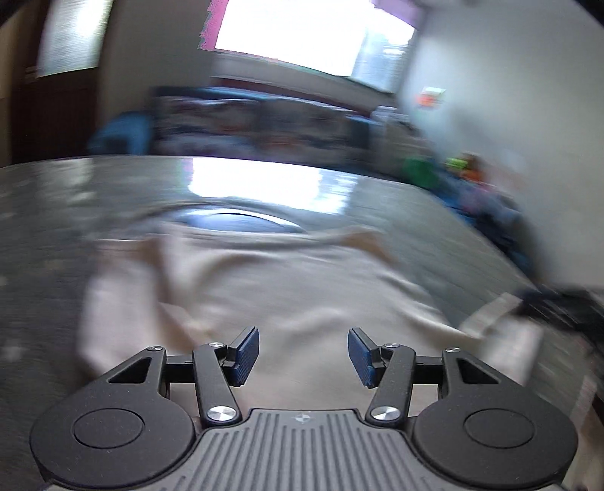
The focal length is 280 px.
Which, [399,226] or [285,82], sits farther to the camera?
[285,82]

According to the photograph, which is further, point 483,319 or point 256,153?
point 256,153

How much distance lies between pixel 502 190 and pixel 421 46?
6.289 feet

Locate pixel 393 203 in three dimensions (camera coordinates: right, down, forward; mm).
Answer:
(195, -137, 589)

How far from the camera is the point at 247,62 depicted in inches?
76.48

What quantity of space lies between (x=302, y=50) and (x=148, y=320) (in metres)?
2.872

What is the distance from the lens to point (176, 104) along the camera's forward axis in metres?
1.325

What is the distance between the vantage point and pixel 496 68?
1.570 m

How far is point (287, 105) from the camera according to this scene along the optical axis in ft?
5.362

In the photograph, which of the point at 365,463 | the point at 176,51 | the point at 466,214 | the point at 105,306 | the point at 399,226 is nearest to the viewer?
the point at 365,463

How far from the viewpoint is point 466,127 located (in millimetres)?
2033

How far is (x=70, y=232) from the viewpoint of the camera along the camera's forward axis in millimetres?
250

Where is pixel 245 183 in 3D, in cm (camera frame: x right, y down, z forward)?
(-10.2, -14.2, 46.3)

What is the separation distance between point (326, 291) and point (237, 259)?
0.100 metres

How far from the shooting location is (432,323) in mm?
284

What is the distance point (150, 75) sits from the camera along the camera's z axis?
128.0 cm

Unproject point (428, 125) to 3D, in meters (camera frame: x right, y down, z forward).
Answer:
(1.267, -1.442, 2.428)

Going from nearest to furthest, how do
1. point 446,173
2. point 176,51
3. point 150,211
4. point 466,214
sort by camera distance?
1. point 150,211
2. point 176,51
3. point 466,214
4. point 446,173

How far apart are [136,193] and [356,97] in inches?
112.27

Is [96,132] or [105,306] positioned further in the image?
[96,132]

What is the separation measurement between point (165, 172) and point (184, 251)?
0.243m

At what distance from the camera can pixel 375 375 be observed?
0.098m

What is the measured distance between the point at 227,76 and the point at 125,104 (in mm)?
939
